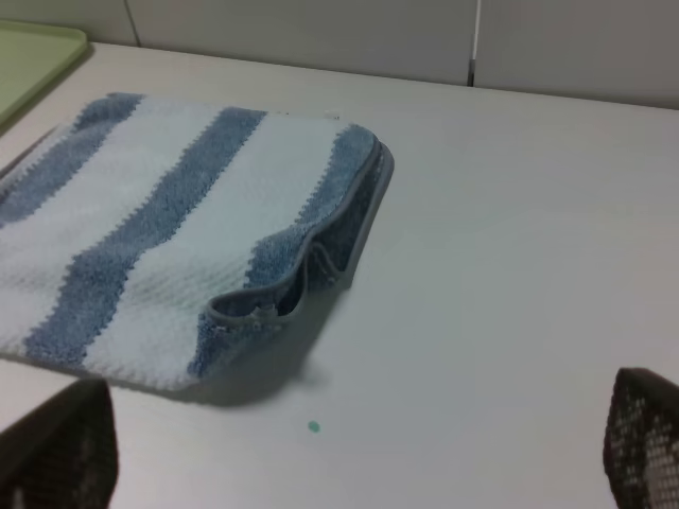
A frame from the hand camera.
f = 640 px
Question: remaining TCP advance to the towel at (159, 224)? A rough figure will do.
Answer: roughly 39 cm

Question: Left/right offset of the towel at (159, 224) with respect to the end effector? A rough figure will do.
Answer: left: 14 cm

